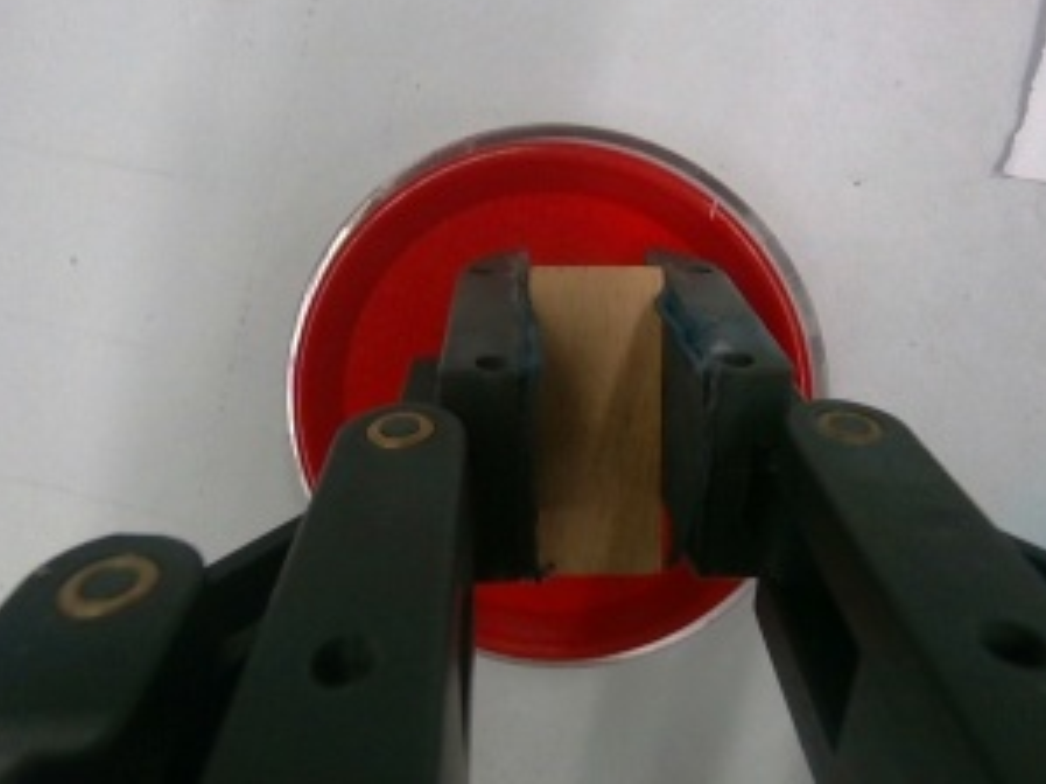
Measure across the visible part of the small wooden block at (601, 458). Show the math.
Actual size ≈ 3.9 cm
Endpoints: (596, 266), (604, 573)
Size in the image = sqrt((604 - 596)^2 + (573 - 266)^2) = 307 px
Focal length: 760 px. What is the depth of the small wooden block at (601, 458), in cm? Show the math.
Distance from the camera = focal length * actual size / size in the image = 760 * 3.9 / 307 = 9.7 cm
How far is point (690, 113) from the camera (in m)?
0.117
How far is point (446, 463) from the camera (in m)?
0.067
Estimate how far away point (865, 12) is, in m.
0.112
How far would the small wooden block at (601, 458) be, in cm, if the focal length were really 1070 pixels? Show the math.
Distance from the camera = focal length * actual size / size in the image = 1070 * 3.9 / 307 = 13.6 cm
